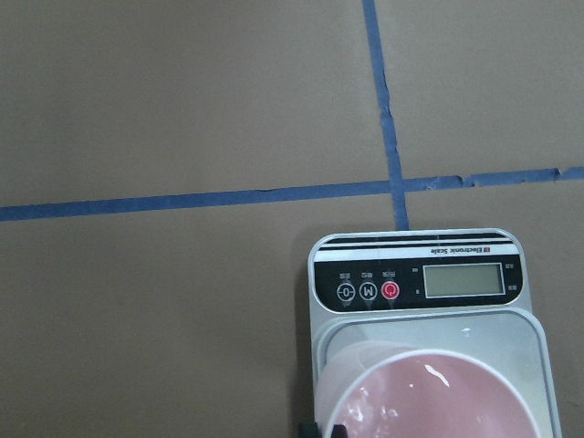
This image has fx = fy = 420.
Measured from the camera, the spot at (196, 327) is 285 millimeters away.
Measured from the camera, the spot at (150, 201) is 299 millimeters away.
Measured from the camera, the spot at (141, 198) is 299 millimeters away.
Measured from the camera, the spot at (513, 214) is 317 millimeters away.
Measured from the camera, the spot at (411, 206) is 312 millimeters away.
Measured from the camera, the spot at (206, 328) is 286 millimeters away.
